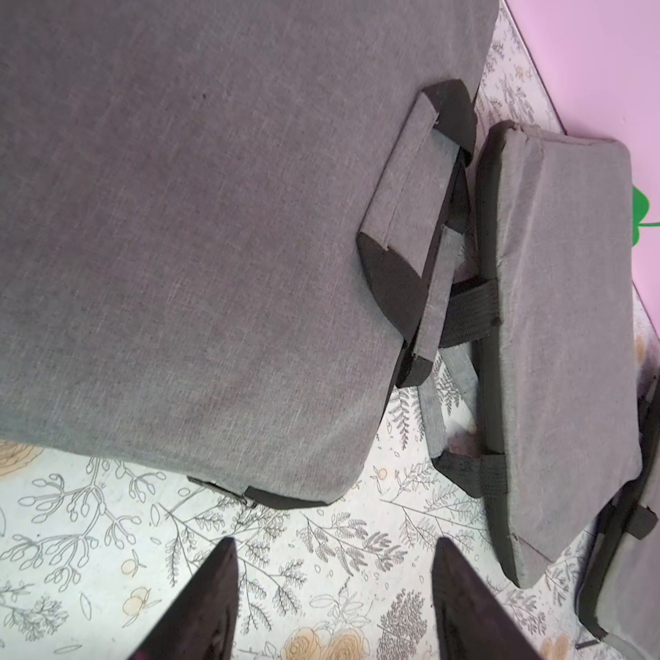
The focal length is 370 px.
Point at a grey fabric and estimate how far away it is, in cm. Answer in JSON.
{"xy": [105, 175], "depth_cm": 14.9}
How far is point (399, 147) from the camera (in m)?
0.235
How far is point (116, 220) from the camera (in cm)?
15.1
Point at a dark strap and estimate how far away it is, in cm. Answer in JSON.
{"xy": [471, 319], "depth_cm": 28.8}
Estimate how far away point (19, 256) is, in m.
0.135
